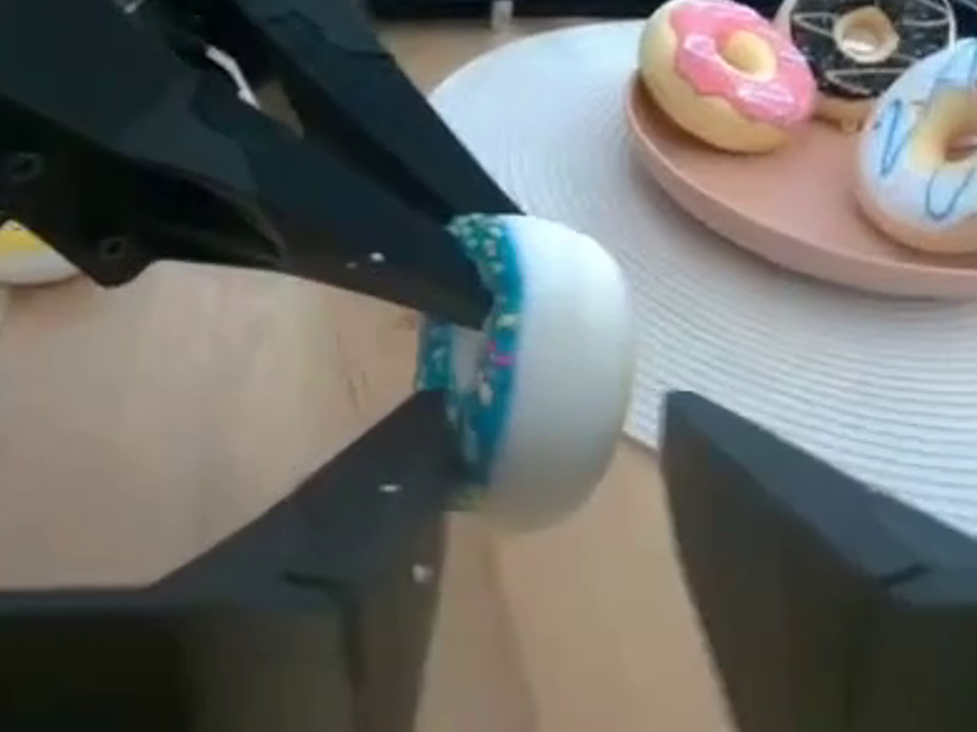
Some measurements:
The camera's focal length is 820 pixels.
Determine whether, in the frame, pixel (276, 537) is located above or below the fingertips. below
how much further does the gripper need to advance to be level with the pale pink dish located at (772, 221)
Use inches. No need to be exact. ~8 in
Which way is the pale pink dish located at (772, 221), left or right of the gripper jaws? right
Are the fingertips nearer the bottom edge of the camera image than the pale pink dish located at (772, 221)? yes
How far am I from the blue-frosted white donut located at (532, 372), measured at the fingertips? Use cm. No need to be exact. ~1 cm
